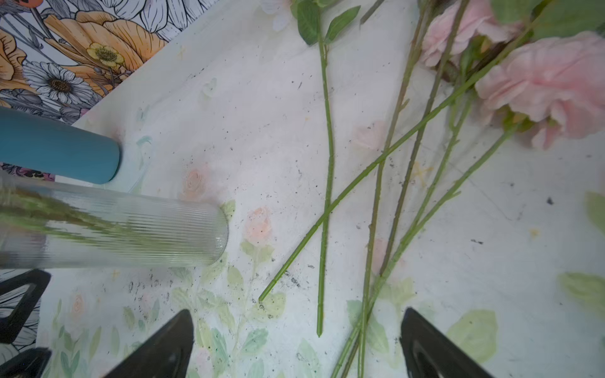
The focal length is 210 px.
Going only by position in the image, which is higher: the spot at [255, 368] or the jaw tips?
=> The jaw tips
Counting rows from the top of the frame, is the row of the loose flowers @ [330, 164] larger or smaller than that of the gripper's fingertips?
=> Smaller
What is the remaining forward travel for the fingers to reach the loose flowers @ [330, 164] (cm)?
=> Roughly 18.3 centimetres
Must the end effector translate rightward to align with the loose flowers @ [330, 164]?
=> Yes
